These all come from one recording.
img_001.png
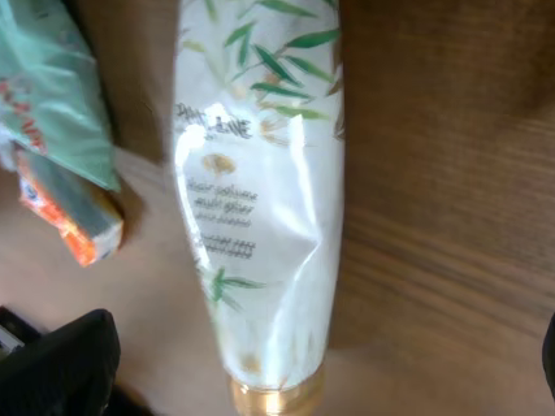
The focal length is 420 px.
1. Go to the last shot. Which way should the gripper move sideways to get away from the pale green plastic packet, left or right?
right
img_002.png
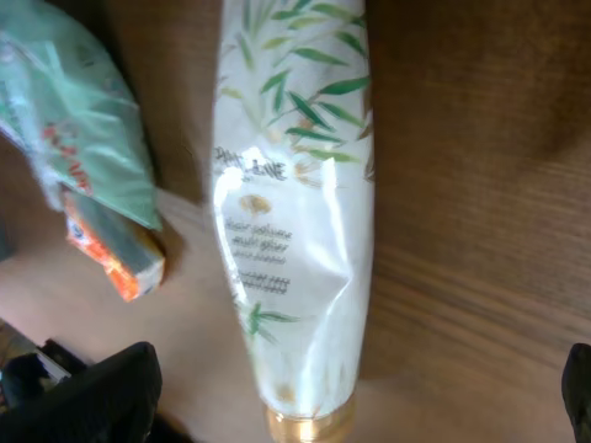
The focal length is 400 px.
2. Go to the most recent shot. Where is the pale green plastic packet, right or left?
left
